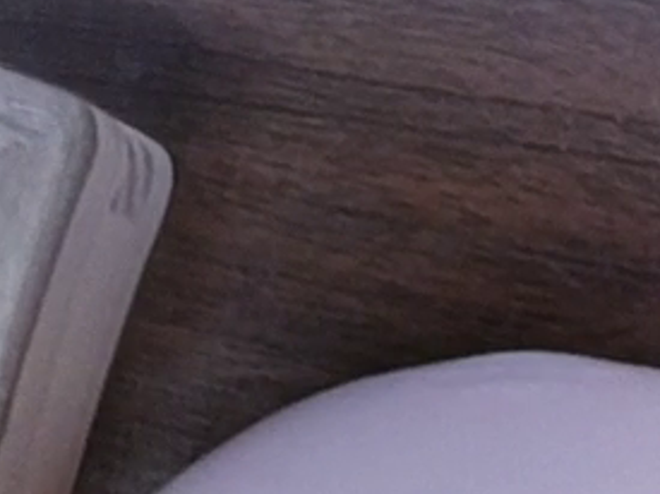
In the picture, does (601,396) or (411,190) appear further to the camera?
(411,190)

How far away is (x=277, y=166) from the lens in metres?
0.109

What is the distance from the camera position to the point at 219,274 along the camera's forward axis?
0.357 feet

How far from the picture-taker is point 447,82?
0.344 feet

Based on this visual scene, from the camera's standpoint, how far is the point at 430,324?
0.101 metres

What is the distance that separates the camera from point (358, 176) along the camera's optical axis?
10.6cm

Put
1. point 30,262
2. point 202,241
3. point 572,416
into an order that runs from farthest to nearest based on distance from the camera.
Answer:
point 202,241
point 30,262
point 572,416

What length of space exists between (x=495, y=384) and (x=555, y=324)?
2.3cm

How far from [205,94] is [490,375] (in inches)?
2.27

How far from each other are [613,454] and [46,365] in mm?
66

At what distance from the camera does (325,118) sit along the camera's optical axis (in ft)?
0.355

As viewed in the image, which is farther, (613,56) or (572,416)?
(613,56)

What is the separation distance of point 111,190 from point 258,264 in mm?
22

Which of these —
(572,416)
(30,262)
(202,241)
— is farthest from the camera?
(202,241)

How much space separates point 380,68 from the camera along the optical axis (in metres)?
0.107

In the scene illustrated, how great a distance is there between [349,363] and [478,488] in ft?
0.148

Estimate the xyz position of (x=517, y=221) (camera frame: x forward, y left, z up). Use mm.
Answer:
(100, -23, 3)

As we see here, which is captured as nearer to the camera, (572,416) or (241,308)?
(572,416)

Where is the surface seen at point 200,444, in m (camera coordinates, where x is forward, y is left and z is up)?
(0.107, 0.018, -0.026)

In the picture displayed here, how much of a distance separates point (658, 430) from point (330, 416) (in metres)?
0.034

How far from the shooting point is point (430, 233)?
0.103 metres

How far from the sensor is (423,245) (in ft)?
0.337

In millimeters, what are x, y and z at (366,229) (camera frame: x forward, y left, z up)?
(105, -5, 2)
